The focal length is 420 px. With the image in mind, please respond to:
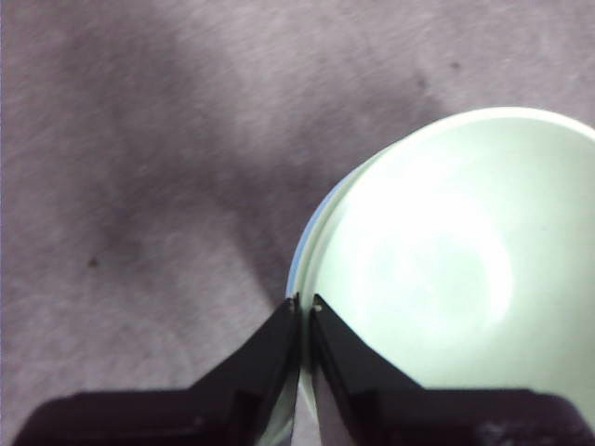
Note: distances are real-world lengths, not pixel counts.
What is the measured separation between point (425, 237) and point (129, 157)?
14.3 centimetres

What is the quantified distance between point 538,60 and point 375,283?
0.20 metres

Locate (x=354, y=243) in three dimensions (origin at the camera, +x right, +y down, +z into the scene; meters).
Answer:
(0.019, 0.008, 0.157)

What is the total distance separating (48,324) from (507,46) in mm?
292

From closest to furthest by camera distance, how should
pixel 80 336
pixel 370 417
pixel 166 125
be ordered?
1. pixel 370 417
2. pixel 80 336
3. pixel 166 125

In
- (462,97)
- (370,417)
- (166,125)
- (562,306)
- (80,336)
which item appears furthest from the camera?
(462,97)

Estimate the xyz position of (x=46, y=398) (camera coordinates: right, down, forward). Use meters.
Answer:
(-0.113, 0.076, 0.185)

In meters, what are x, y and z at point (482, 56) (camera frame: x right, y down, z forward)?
(0.107, -0.101, 0.256)

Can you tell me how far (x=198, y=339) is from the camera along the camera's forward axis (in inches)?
7.91

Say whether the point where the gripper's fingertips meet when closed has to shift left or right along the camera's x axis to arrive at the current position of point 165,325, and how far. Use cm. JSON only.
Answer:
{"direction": "left", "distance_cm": 6.5}

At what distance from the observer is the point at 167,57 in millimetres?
215

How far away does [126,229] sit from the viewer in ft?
0.66

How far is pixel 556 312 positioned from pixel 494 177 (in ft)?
0.20

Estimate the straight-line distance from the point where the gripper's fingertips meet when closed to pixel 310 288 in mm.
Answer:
12

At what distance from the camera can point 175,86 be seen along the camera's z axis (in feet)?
0.70

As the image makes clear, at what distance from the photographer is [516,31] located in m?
0.26

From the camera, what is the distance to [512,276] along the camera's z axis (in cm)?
17.5

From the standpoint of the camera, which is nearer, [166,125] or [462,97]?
[166,125]

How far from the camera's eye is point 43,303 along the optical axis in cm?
18.9

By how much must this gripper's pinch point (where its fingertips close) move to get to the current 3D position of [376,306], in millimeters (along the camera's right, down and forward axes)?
(29, 6, 36)

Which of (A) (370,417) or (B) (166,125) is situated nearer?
(A) (370,417)

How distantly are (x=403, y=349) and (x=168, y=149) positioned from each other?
14.4cm

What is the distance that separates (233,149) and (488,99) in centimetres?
15.5

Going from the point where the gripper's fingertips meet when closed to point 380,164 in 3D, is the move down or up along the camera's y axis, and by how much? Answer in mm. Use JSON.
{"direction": "up", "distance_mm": 44}

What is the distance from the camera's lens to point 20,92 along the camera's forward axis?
0.647 ft

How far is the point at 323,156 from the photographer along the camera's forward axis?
22.8 centimetres

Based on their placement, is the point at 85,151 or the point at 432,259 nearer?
the point at 432,259
